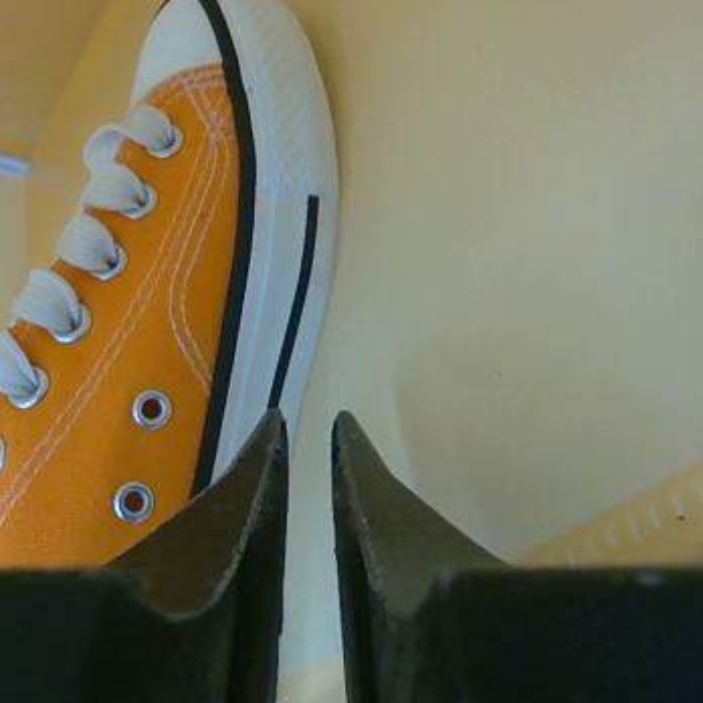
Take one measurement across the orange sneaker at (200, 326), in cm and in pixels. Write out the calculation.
Actual size ≈ 6.6 cm
Endpoints: (58, 241), (304, 389)
Size in pixels = √((304 − 58)² + (389 − 241)²) = 287 px
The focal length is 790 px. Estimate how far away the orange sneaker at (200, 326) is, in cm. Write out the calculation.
Distance from the camera = focal length × actual size ÷ size in pixels = 790 × 6.6 ÷ 287 = 18.2 cm
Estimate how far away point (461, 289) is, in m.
0.152
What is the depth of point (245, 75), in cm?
19.6
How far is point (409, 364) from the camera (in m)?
0.159
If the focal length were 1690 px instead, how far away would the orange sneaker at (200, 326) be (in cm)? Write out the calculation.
Distance from the camera = focal length × actual size ÷ size in pixels = 1690 × 6.6 ÷ 287 = 38.9 cm
